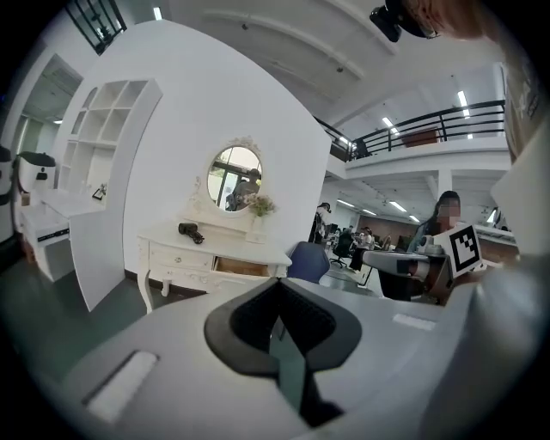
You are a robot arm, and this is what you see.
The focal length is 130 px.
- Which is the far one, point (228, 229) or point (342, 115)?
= point (342, 115)
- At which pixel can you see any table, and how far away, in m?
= (198, 246), 0.651m
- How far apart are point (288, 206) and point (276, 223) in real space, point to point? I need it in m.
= 0.191
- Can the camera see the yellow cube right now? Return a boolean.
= False
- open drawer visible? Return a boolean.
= True
